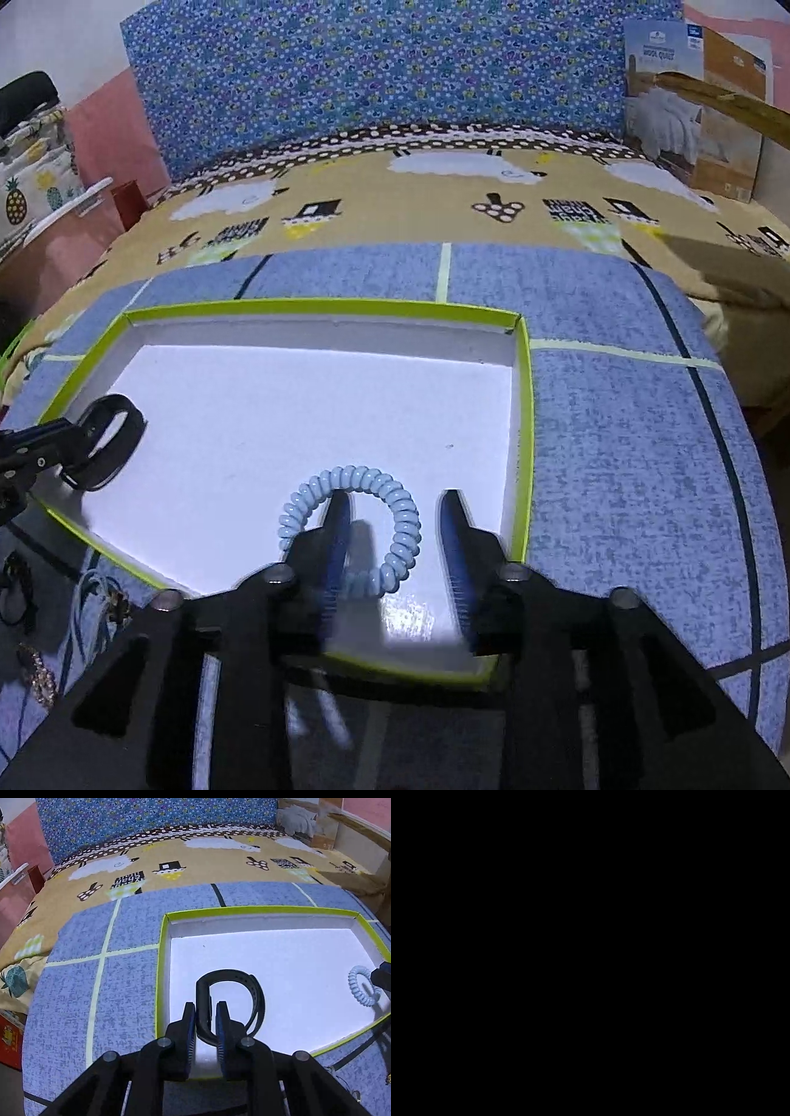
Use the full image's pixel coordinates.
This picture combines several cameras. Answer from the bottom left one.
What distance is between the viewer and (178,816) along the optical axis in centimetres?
91.5

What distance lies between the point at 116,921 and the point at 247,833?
109.9 cm

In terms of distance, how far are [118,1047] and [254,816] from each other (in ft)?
4.91

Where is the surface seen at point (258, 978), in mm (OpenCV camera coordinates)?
(59, 20, 160)

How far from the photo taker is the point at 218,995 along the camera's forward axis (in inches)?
5.90

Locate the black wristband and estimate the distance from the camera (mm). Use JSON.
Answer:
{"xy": [231, 994], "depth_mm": 149}

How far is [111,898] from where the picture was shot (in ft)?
1.31

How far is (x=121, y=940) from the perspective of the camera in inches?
8.13

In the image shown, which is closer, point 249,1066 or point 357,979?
point 249,1066

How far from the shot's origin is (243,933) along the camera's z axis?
199mm

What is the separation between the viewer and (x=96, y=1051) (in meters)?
0.12

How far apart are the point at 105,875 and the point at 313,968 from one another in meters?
0.66

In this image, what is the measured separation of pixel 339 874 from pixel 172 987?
83.9cm

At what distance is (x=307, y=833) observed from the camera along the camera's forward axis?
0.78m

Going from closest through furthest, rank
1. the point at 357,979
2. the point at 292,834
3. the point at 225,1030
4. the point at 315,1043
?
1. the point at 225,1030
2. the point at 315,1043
3. the point at 357,979
4. the point at 292,834

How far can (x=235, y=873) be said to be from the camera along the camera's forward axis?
472mm

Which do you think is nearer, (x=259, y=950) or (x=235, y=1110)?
(x=235, y=1110)

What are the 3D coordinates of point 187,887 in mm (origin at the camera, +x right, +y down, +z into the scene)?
(-14, -111, 274)
